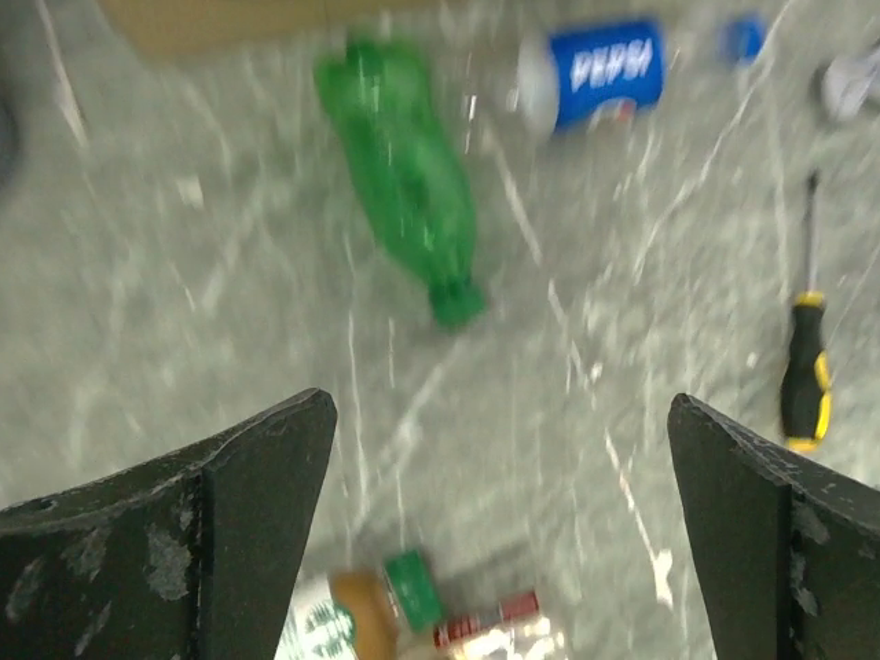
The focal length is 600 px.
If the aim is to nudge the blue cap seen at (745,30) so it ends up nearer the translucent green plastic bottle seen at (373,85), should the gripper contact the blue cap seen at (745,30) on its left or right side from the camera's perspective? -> right
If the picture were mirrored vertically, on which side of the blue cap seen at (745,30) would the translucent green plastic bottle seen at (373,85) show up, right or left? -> left
